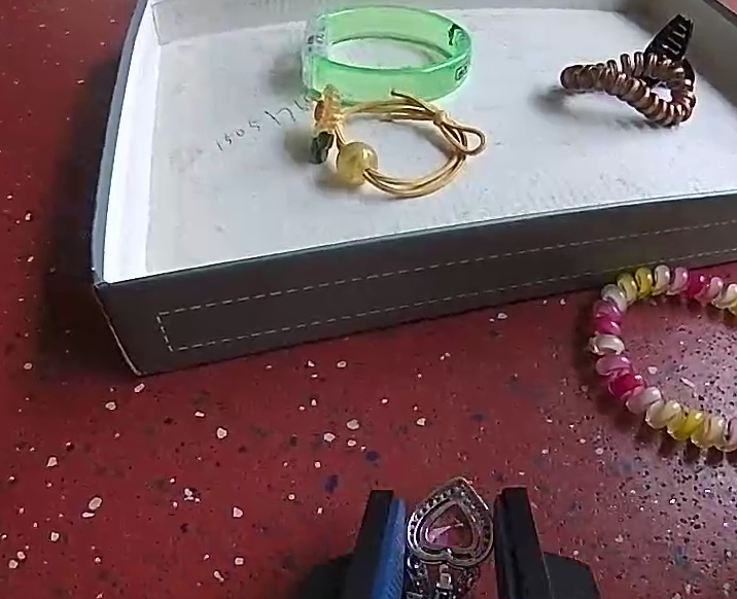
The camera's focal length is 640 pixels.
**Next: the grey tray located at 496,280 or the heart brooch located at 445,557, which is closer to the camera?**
heart brooch

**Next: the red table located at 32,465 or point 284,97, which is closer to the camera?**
red table located at 32,465

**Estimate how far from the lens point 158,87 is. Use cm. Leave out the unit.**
26.3

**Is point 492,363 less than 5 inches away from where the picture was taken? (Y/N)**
N

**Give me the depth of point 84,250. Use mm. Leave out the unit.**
200

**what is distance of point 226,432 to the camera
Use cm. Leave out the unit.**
15.4

